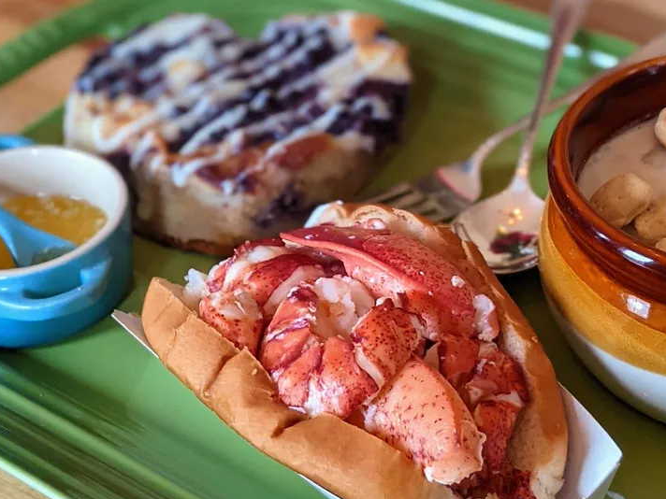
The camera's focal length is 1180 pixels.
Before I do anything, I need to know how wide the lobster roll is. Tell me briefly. About 7.7 centimetres.
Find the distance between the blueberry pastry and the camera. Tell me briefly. Roughly 43.3 centimetres from the viewpoint.
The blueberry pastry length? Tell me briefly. close to 12.8 centimetres
